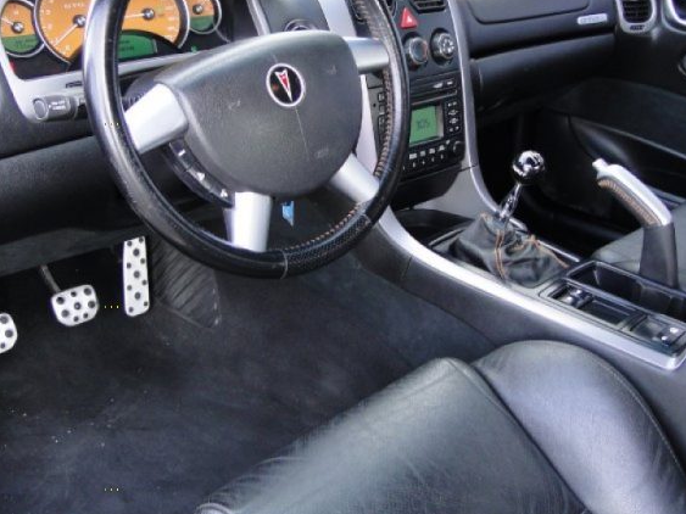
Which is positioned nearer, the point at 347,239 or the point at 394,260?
the point at 347,239

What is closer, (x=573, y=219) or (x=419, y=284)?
(x=419, y=284)

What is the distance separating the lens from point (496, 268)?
1.58m

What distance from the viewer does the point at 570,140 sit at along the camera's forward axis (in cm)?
254

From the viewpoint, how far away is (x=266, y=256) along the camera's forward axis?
1.03 metres

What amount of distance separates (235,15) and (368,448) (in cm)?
76

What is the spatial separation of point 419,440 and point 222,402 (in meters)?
0.82

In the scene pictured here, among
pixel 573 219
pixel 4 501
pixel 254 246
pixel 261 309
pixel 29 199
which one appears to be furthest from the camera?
pixel 573 219

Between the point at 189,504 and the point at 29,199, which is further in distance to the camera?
the point at 189,504

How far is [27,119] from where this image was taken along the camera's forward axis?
1.19 metres

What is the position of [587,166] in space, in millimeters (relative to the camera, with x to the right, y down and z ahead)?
(745, -276, 2474)

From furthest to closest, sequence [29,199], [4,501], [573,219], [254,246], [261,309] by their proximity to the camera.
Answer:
[573,219] > [261,309] > [4,501] > [29,199] > [254,246]

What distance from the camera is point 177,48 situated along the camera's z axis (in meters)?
1.30

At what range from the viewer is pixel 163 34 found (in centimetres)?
128

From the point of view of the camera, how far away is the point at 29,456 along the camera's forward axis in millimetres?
1625

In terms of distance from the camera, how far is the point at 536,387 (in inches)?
46.3

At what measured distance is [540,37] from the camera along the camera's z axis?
218 centimetres

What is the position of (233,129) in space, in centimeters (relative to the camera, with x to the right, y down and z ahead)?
(-14, -16, 101)

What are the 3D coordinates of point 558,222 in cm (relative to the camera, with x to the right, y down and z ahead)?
(67, -11, 251)

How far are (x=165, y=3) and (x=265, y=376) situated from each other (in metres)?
0.88

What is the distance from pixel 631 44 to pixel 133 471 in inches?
72.8

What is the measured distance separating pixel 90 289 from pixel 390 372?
66 centimetres

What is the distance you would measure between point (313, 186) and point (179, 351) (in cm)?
89
